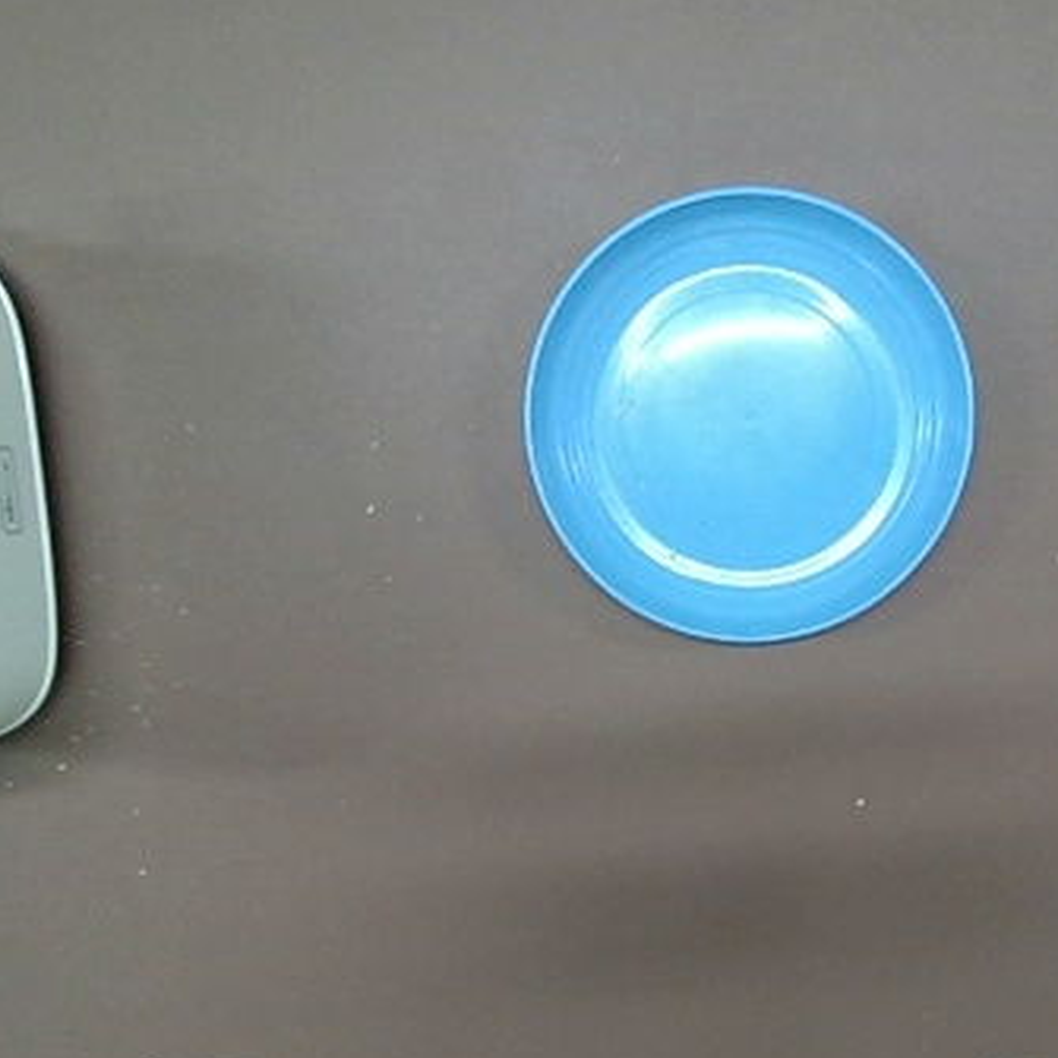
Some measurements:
### check: width of the blue plate < 400 mm?
1) No 2) Yes
2

### So how far away from us is the blue plate in this picture?
1) 282 mm 2) 556 mm
2

